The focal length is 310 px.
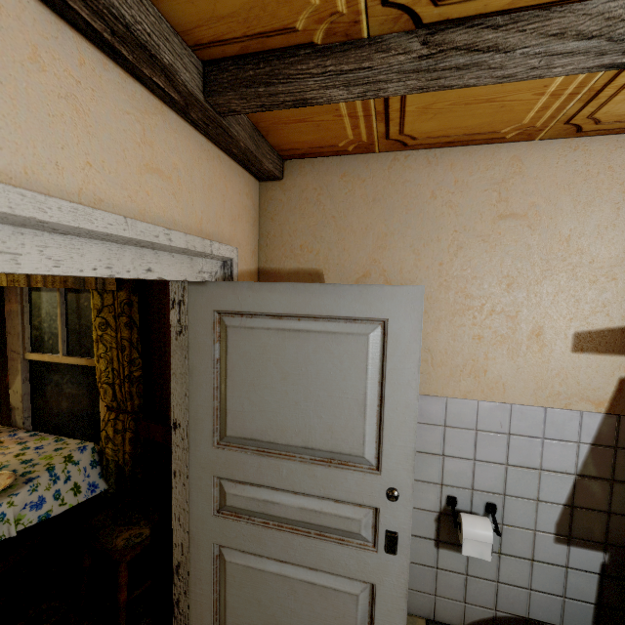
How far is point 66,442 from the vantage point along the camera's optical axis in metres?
2.39

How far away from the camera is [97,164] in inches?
37.7

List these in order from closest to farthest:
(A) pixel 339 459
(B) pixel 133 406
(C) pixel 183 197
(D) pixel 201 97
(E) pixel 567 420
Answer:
(D) pixel 201 97, (C) pixel 183 197, (A) pixel 339 459, (E) pixel 567 420, (B) pixel 133 406

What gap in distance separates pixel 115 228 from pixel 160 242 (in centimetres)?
19

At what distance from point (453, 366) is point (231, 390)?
1.29 metres

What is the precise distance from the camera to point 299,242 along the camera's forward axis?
2047 millimetres

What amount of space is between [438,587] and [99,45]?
122 inches

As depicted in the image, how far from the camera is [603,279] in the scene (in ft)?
5.44

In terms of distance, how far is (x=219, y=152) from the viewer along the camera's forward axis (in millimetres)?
1606

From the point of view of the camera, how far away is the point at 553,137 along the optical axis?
1644 mm

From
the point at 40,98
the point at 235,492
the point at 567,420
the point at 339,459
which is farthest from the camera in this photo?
the point at 567,420

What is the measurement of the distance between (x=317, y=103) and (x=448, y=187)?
980 mm

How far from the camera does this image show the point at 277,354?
146 centimetres

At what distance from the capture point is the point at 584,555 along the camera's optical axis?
5.80 ft

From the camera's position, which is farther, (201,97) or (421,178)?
(421,178)

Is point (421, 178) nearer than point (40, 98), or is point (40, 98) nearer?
point (40, 98)

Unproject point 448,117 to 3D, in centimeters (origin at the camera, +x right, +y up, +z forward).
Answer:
(65, 93, 148)

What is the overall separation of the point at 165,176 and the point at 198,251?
1.04 ft

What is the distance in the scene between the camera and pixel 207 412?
1573mm

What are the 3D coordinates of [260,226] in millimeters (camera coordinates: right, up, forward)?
(-352, 582, 2105)

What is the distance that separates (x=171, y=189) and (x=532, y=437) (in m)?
2.27

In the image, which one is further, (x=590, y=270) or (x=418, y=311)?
(x=590, y=270)

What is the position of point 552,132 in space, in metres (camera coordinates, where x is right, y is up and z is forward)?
(1.22, 0.92, 1.59)
